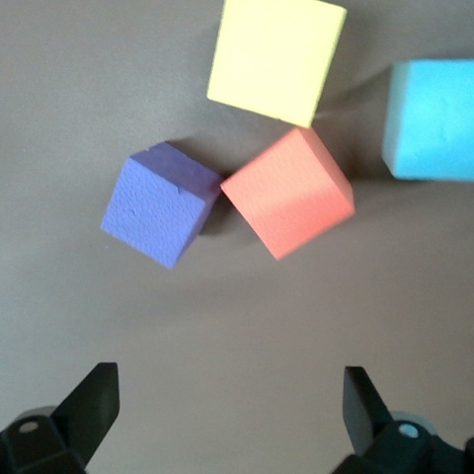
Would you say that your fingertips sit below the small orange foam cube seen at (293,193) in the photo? yes
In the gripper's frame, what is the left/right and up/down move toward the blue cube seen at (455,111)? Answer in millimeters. 116 millimetres to the right, 127 millimetres up
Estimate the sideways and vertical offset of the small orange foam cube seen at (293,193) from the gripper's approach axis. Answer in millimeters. 33 millimetres to the right, 85 millimetres up
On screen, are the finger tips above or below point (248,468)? above
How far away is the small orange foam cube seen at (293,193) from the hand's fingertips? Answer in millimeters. 118 millimetres
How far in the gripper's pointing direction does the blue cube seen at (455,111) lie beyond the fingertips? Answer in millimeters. 48 millimetres
